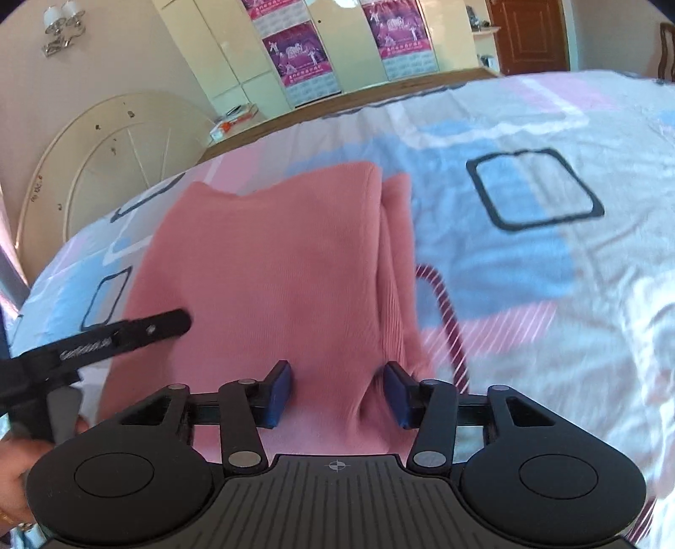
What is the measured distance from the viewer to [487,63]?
1920 mm

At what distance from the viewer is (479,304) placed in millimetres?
185

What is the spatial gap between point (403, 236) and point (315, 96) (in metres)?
2.383

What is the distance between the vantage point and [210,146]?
197.9 cm

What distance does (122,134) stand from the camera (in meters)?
1.197

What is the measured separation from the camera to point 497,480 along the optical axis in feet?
0.154

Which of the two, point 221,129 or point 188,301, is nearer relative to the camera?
point 188,301

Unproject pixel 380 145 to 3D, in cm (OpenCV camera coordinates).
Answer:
(5.0, -17.5, 34.0)

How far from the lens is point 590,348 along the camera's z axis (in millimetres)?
139

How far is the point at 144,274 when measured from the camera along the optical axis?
0.212 metres

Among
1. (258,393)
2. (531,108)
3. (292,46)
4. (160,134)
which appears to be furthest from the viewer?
(292,46)

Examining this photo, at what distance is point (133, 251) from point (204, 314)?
1.201 ft

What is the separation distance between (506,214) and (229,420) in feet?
0.773

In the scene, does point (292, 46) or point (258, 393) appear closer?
point (258, 393)

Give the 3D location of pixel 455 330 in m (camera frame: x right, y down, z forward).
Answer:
(0.071, 0.023, 0.181)

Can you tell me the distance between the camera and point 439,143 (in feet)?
0.997

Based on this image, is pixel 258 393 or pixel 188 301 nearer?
pixel 258 393

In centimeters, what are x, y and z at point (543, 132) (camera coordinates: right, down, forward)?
(22.6, -17.8, 25.9)

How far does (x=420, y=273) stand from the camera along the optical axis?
8.50 inches

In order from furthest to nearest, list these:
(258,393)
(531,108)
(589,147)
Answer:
1. (531,108)
2. (589,147)
3. (258,393)

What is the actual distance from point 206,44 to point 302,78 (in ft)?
2.742

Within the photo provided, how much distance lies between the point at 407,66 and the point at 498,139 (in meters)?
2.216

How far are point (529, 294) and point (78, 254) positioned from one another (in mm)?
894
